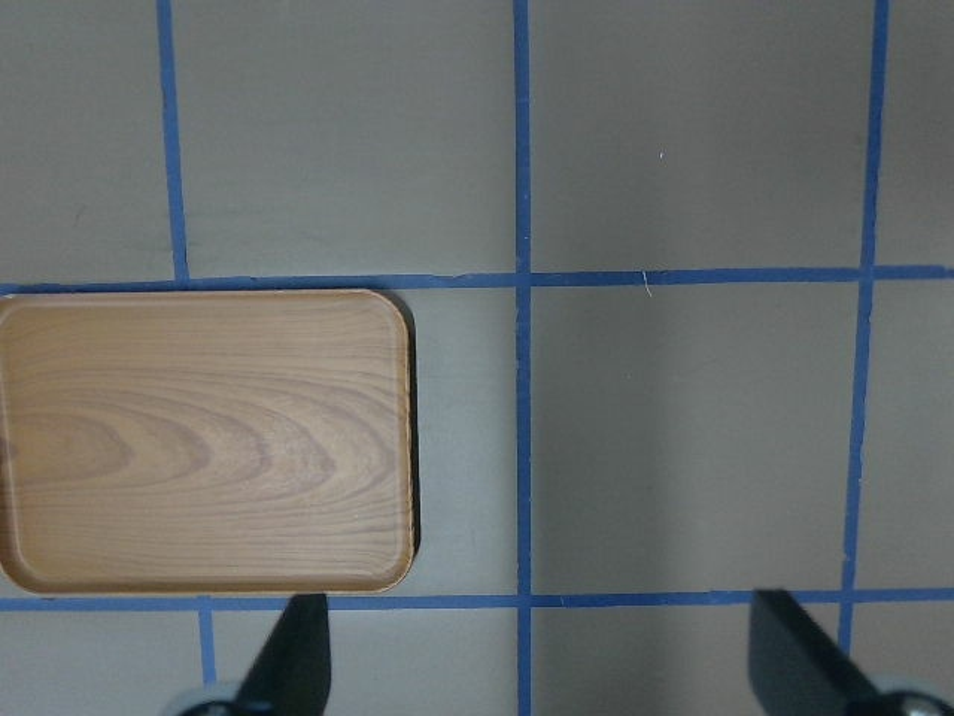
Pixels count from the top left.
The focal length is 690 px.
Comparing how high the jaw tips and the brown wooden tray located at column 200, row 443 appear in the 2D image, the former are lower.
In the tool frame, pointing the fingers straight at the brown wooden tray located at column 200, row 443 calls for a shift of 220mm left and 42mm down.
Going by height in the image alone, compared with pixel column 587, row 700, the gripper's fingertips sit higher.
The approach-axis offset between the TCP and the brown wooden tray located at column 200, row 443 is 341mm.
